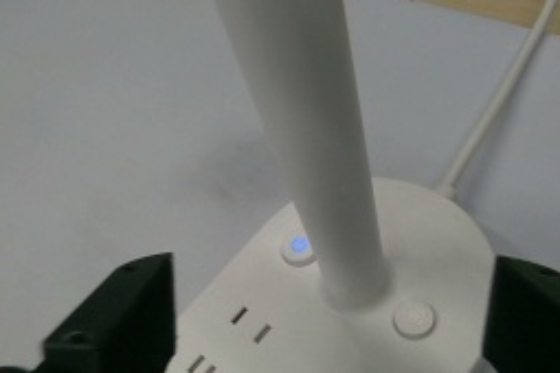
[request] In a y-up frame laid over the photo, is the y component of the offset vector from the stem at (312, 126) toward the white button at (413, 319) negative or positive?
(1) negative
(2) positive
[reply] 1
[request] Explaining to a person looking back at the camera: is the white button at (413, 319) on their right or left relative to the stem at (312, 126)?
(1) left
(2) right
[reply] 1
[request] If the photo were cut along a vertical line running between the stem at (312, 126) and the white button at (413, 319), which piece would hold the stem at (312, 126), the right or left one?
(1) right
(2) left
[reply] 2
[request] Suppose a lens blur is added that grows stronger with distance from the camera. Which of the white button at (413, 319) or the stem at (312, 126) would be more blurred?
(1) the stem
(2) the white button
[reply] 2
